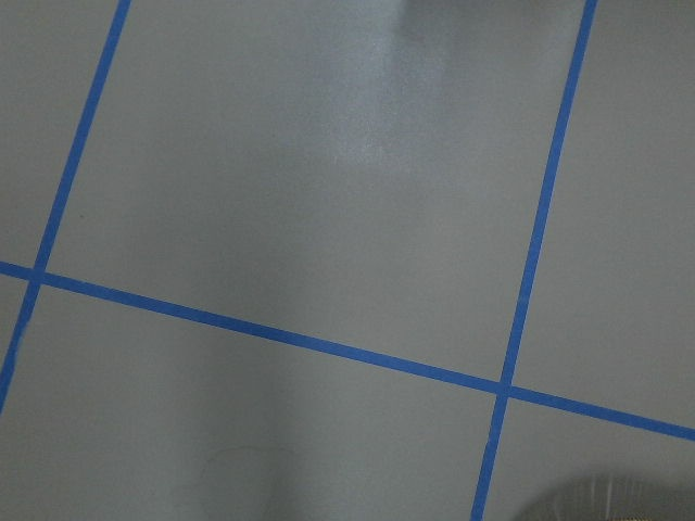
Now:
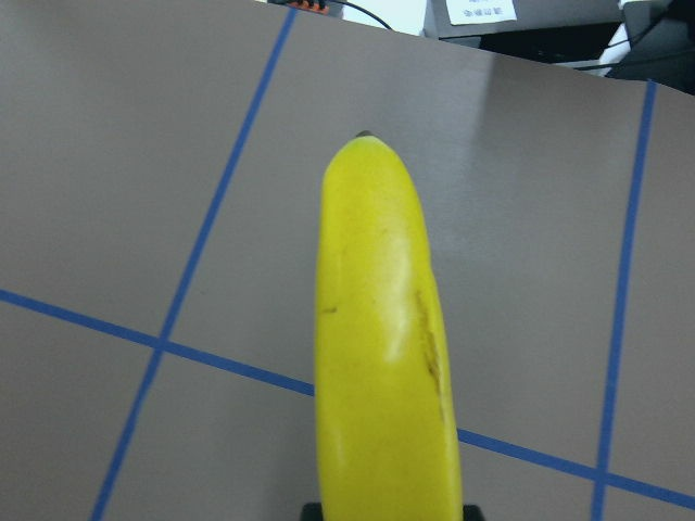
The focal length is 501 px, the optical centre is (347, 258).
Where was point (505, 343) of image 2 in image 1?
[421, 263]
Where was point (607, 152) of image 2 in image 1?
[542, 46]
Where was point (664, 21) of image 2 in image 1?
out of view
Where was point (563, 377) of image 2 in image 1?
[477, 296]
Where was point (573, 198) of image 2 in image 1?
[502, 100]
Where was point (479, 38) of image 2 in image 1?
out of view
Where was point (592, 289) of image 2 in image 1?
[513, 203]
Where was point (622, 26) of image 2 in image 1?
out of view
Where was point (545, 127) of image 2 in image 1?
[477, 14]
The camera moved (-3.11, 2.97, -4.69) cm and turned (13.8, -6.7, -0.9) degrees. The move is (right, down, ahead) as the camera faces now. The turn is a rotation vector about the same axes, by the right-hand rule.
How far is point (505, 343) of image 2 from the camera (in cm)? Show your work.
In image 1: (421, 263)
Lens distortion: small
With the camera's turn undone = (421, 263) rotated by (-13.8, 6.7, 0.9) degrees = (485, 390)
Shift in y = 390 − 343 = 47 px
Pixels from centre = 390 − 258 = 132 px
Depth = (focal length × move down − pixels from centre × move ahead) / shift = (501 × 2.97 − 132 × (-4.69)) / 47 = (1487.97 − (-619.08)) / 47 = 2107.05 / 47 = 44.8 cm
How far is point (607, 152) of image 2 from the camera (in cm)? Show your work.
In image 1: (542, 46)
Lens distortion: small
With the camera's turn undone = (542, 46) rotated by (-13.8, 6.7, 0.9) degrees = (599, 174)
Shift in y = 174 − 152 = 22 px
Pixels from centre = 174 − 258 = -84 px
Depth = (focal length × move down − pixels from centre × move ahead) / shift = (501 × 2.97 − (-84) × (-4.69)) / 22 = (1487.97 − 393.96) / 22 = 1094.01 / 22 = 49.7 cm
